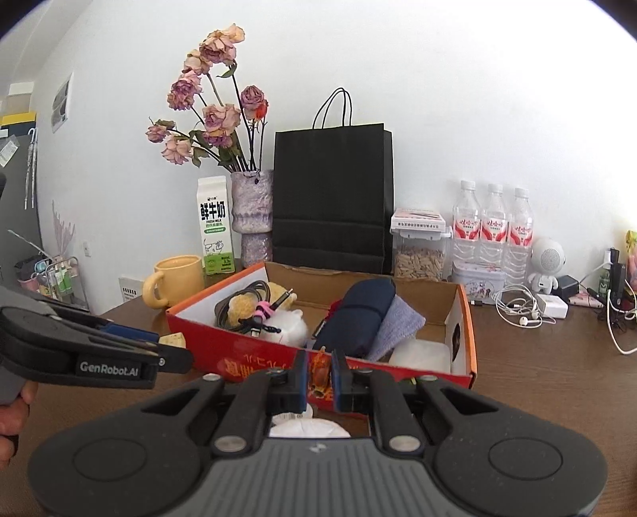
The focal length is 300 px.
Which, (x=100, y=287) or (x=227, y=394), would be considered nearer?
(x=227, y=394)

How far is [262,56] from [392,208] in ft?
1.865

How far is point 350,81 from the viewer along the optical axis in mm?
577

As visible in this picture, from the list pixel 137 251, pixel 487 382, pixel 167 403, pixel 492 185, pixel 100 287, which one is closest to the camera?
pixel 167 403

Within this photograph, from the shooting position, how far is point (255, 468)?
0.048 m

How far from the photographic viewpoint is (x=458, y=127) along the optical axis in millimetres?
524

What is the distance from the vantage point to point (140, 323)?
44.0cm

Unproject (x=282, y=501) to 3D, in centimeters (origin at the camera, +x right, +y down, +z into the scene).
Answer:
(-0.6, 3.6, 4.0)

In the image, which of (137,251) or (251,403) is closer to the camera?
(251,403)

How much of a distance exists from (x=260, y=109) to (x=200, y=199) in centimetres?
26.1

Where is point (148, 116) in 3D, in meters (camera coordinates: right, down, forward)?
(-0.647, -0.647, 0.847)

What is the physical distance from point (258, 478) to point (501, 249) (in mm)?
635

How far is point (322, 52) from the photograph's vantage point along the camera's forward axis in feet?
1.874

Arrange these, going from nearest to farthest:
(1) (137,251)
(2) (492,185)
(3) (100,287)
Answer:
(2) (492,185)
(1) (137,251)
(3) (100,287)

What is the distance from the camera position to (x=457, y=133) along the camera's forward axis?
1.736ft

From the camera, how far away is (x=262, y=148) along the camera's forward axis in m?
0.712

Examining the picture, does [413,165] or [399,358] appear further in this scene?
[413,165]

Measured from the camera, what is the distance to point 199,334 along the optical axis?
0.975 ft

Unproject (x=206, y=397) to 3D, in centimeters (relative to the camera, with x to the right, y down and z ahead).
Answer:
(-3.1, 3.1, 7.4)

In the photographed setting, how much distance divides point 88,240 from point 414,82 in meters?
1.679

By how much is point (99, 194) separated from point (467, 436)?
5.250ft

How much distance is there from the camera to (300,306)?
0.503m

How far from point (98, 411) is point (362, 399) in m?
0.314
